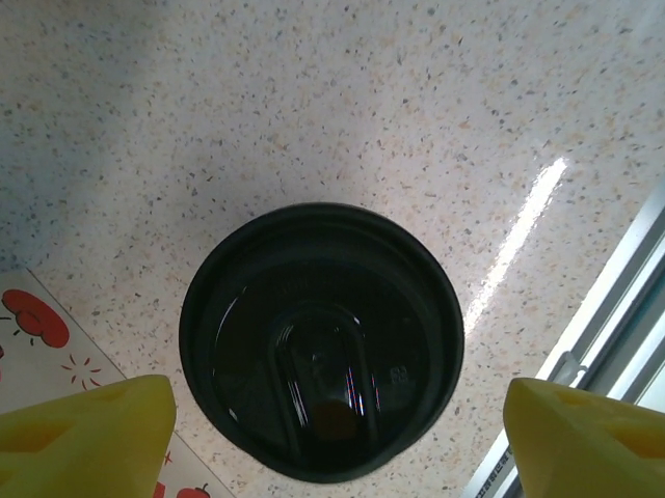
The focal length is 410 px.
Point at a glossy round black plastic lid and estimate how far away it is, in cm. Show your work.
Position in the image: (322, 336)
Edges: (223, 241), (419, 436)
Size in the image = √((419 - 223)² + (436 - 241)²) = 276 px
True size ≈ 8.2 cm
Distance = focal length · true size / size in the image = 410 · 8.2 / 276 = 12.2 cm
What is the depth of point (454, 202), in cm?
22.4
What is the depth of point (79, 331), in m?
0.243
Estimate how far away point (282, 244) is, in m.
0.113
